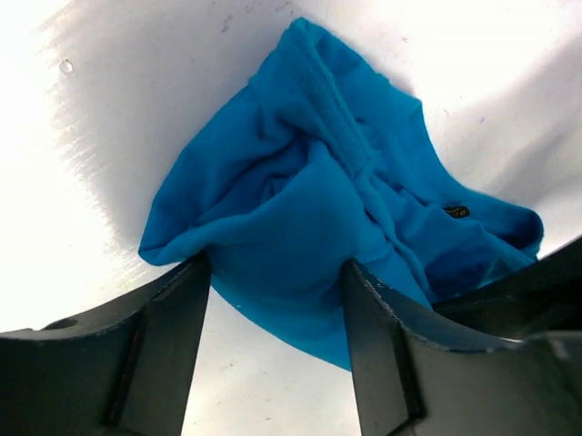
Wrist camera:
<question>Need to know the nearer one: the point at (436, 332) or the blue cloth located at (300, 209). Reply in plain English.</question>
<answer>Between the point at (436, 332) and the blue cloth located at (300, 209), the one closer to the camera is the point at (436, 332).</answer>
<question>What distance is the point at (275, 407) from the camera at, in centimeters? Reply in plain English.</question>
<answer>The range from the camera to the point at (275, 407) is 25.8 cm.</answer>
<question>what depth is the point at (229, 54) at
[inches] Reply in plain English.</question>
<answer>The range from the camera to the point at (229, 54) is 4.9 in.</answer>
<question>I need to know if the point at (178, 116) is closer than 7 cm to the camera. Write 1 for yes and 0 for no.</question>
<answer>0</answer>
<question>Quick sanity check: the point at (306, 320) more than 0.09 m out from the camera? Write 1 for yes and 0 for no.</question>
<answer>1</answer>
